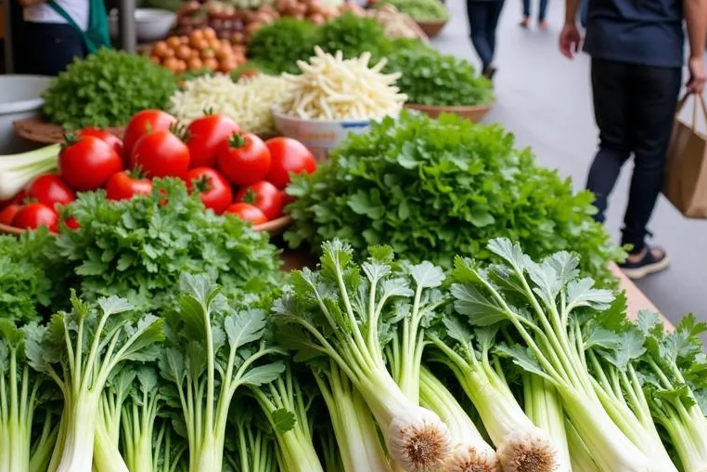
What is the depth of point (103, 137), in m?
3.06
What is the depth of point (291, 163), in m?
3.08
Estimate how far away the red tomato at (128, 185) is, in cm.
268.0
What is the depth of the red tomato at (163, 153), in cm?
286.9
